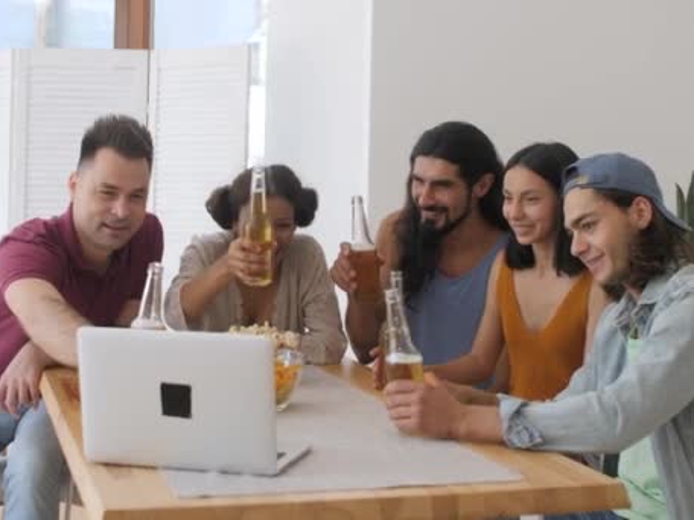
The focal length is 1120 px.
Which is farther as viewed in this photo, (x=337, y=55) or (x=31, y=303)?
(x=337, y=55)

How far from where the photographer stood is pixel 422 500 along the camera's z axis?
4.52ft

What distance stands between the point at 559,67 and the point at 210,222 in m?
1.45

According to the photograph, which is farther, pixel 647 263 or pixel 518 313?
pixel 518 313

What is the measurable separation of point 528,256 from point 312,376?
570 millimetres

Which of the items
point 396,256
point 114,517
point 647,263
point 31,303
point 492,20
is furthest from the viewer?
point 492,20

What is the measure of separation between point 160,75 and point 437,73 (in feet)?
3.69

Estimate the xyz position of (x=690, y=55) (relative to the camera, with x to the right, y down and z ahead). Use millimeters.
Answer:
(1292, -771, 4207)

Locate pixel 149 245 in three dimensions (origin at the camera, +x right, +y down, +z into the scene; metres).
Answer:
(-0.49, -0.04, 2.77)

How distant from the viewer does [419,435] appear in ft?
5.63

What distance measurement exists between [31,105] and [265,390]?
3.21 m

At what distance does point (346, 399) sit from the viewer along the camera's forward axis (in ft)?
6.82

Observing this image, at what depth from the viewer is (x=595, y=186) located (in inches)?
74.4

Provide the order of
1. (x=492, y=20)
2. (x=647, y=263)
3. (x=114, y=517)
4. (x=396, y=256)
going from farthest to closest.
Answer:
(x=492, y=20) > (x=396, y=256) > (x=647, y=263) > (x=114, y=517)

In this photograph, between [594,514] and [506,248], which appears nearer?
[594,514]

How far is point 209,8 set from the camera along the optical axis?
5221 mm

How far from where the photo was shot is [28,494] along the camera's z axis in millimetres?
2148

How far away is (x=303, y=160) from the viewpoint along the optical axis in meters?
4.50

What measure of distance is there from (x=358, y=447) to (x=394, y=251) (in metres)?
1.27

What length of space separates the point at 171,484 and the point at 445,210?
149 centimetres

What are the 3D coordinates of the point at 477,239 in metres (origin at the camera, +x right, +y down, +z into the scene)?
(0.33, -0.05, 2.84)

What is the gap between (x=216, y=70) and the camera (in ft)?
14.1

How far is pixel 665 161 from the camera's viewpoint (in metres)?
4.20
